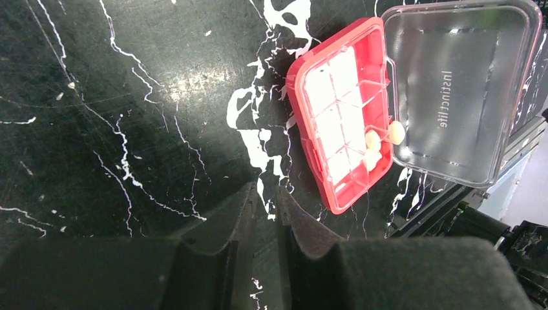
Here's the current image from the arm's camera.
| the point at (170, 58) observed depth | 11.2 centimeters |
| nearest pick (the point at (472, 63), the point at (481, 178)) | the point at (472, 63) |
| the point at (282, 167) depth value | 17.2 centimeters |
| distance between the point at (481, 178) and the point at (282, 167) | 12.1 centimeters |
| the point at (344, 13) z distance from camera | 15.2 centimeters |
